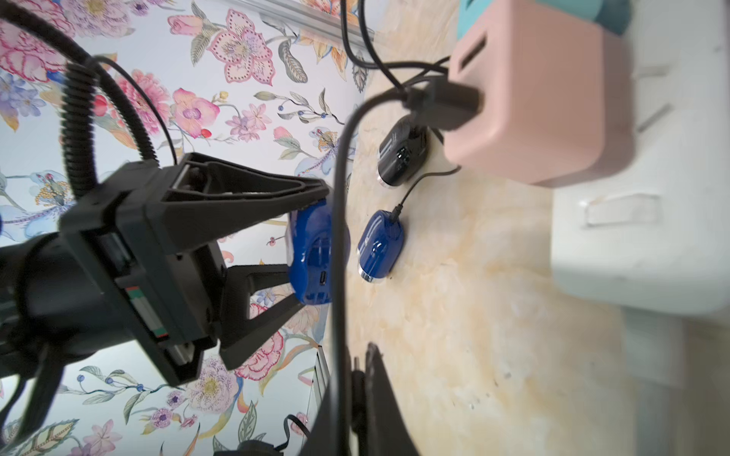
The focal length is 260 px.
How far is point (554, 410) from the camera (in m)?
0.102
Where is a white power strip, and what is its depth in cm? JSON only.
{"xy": [639, 236], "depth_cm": 6.8}
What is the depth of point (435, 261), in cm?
20.0
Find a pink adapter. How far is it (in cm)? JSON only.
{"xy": [533, 90], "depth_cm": 6.5}
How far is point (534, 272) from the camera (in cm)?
12.1
